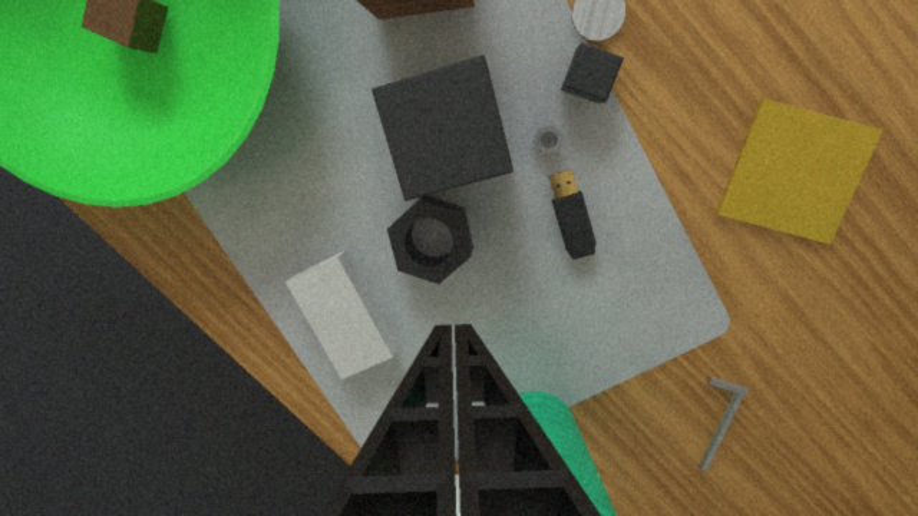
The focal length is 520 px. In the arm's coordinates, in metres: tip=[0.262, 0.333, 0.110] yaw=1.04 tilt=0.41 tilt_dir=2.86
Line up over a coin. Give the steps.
Coin: at (598, 17)
Spot straight below the gripper: (481, 221)
Error right in the image ~ 0.056 m
Error up in the image ~ 0.098 m
Image right, in the arm's axes = (cos(yaw), sin(yaw)) = (cos(1.04), sin(1.04)) = (0.506, 0.862)
Image up, in the arm's axes = (-sin(yaw), cos(yaw)) = (-0.862, 0.506)
Move = error right * image right + error up * image up = 0.056 * (0.506, 0.862) + 0.098 * (-0.862, 0.506) = (-0.056, 0.098) m
Goal = tip + move = (0.262, 0.333) + (-0.056, 0.098) = (0.206, 0.431) m
Distance to move = sqrt((-0.056)**2 + 0.098**2) = 0.113 m
Lined up to begin with (within 0.02 m)? 0.113 >= 0.02, so no
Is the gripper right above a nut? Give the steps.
Nut: at (422, 261)
Spot straight below the gripper: (481, 221)
Error right in the image ~ -0.030 m
Error up in the image ~ -0.018 m
Image right, in the arm's axes = (cos(yaw), sin(yaw)) = (cos(1.04), sin(1.04)) = (0.506, 0.862)
Image up, in the arm's axes = (-sin(yaw), cos(yaw)) = (-0.862, 0.506)
Move = error right * image right + error up * image up = -0.030 * (0.506, 0.862) + (-0.018) * (-0.862, 0.506) = (0.000, -0.035) m
Goal = tip + move = (0.262, 0.333) + (0.000, -0.035) = (0.262, 0.298) m
Distance to move = sqrt(0.000**2 + (-0.035)**2) = 0.035 m
Lined up (within 0.02 m)? 0.035 >= 0.02, so no
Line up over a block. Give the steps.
Block: at (343, 314)
Spot straight below the gripper: (481, 221)
Error right in the image ~ -0.074 m
Error up in the image ~ -0.047 m
Image right, in the arm's axes = (cos(yaw), sin(yaw)) = (cos(1.04), sin(1.04)) = (0.506, 0.862)
Image up, in the arm's axes = (-sin(yaw), cos(yaw)) = (-0.862, 0.506)
Move = error right * image right + error up * image up = -0.074 * (0.506, 0.862) + (-0.047) * (-0.862, 0.506) = (0.003, -0.088) m
Goal = tip + move = (0.262, 0.333) + (0.003, -0.088) = (0.265, 0.245) m
Distance to move = sqrt(0.003**2 + (-0.088)**2) = 0.088 m
Lined up to begin with (within 0.02 m)? 0.088 >= 0.02, so no
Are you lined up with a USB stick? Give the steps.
USB stick: at (573, 215)
Spot straight below the gripper: (481, 221)
Error right in the image ~ 0.046 m
Error up in the image ~ 0.005 m
Image right, in the arm's axes = (cos(yaw), sin(yaw)) = (cos(1.04), sin(1.04)) = (0.506, 0.862)
Image up, in the arm's axes = (-sin(yaw), cos(yaw)) = (-0.862, 0.506)
Move = error right * image right + error up * image up = 0.046 * (0.506, 0.862) + 0.005 * (-0.862, 0.506) = (0.019, 0.042) m
Goal = tip + move = (0.262, 0.333) + (0.019, 0.042) = (0.281, 0.375) m
Distance to move = sqrt(0.019**2 + 0.042**2) = 0.046 m
Lined up (within 0.02 m)? 0.046 >= 0.02, so no
